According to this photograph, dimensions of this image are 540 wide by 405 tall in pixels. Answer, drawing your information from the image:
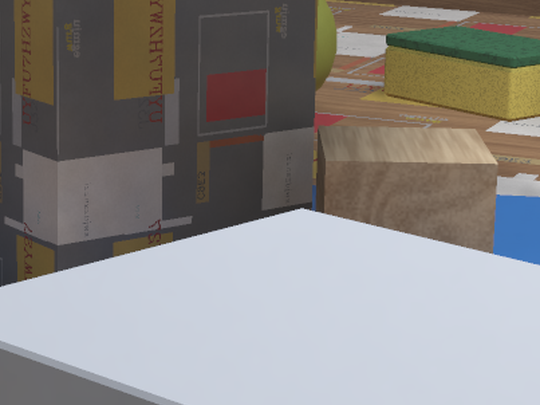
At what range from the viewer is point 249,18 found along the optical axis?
527 millimetres

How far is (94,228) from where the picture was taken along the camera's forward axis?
508mm

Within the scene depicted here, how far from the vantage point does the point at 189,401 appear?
23.8cm

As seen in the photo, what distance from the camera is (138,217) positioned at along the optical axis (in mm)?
517

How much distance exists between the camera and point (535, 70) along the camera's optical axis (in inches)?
33.91

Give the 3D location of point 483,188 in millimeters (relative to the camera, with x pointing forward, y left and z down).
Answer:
(503, -62, -4)

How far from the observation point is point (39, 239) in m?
0.51

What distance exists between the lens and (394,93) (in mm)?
912

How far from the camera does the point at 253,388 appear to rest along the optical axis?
0.800 feet

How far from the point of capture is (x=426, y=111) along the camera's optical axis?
87.9 centimetres
